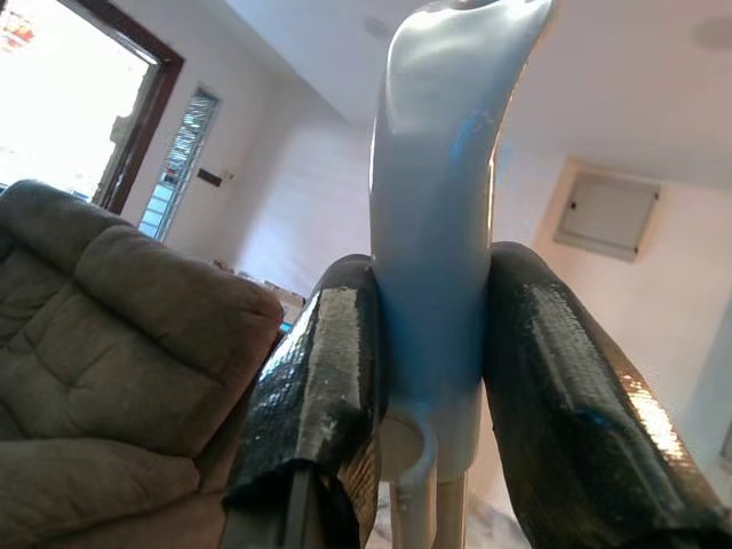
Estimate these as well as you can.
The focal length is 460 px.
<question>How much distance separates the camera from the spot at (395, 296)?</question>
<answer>7.9 centimeters.</answer>
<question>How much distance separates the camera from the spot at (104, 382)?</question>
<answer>102.4 centimeters.</answer>
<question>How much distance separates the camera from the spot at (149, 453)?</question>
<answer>92.8 centimeters.</answer>
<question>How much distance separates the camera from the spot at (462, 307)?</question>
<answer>7.8 centimeters.</answer>
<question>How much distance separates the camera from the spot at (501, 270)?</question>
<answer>7.5 centimeters.</answer>
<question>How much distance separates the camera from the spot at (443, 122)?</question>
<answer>7.4 centimeters.</answer>
